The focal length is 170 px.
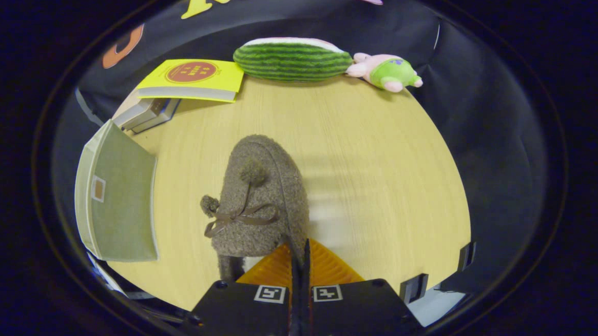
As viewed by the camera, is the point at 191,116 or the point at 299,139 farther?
the point at 191,116

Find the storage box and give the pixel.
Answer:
[119, 197]

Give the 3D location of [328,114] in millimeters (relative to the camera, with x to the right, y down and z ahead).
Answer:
(63, -131, 332)

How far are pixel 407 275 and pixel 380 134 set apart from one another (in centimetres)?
31.4

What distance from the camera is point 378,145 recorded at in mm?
289

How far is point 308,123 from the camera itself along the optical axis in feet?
1.05

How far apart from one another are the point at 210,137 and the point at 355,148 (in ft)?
0.97

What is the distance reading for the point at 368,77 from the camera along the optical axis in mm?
340

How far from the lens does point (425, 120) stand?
1.090 ft

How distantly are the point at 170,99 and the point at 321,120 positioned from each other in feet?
1.44

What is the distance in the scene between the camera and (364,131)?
0.31 meters

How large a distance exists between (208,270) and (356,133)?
0.39 meters

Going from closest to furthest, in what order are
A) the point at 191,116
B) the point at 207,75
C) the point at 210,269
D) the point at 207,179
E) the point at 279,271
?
1. the point at 279,271
2. the point at 210,269
3. the point at 207,179
4. the point at 207,75
5. the point at 191,116

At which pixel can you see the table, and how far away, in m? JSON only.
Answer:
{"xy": [377, 192], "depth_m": 0.243}

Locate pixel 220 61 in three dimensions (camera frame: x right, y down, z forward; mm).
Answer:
(-233, -371, 346)

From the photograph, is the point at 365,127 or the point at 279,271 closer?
the point at 279,271

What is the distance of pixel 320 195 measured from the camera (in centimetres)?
24.5

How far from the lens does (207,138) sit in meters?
0.31

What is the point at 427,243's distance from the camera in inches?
7.39
